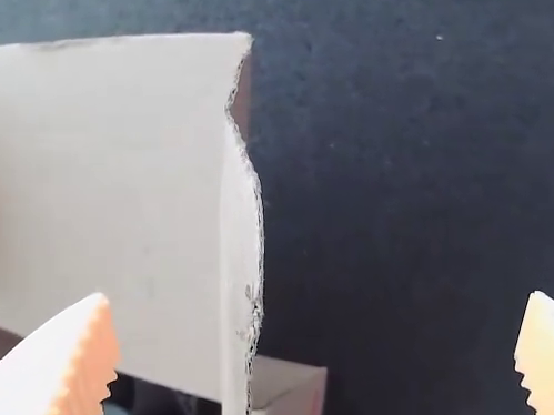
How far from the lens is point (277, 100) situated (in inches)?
12.36

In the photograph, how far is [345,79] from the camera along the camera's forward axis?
30.3 cm

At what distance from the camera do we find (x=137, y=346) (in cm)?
21.5

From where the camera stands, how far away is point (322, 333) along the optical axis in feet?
0.961

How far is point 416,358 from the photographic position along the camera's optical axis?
276 mm

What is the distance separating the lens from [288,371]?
0.275 m

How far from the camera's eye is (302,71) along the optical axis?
311 millimetres

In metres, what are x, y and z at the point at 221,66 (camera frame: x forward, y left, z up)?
(0.183, 0.017, 0.043)

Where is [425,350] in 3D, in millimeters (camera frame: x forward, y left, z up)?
(275, -69, -67)

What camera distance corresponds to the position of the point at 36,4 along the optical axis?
387 mm

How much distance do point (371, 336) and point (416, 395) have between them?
0.037 metres

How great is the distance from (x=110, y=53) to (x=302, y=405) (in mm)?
163

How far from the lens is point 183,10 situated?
13.42 inches

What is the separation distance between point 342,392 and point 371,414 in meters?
0.018

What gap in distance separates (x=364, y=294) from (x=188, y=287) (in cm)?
11.2

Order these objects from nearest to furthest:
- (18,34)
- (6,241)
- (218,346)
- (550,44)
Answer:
(218,346) → (6,241) → (550,44) → (18,34)

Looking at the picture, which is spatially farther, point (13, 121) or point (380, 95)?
point (380, 95)

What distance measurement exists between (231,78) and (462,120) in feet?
0.466

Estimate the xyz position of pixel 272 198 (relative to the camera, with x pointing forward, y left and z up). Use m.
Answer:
(0.309, 0.002, 0.005)

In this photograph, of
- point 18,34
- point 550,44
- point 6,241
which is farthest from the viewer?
point 18,34

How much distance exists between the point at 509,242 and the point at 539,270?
20 mm

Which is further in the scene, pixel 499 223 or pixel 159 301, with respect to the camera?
pixel 499 223
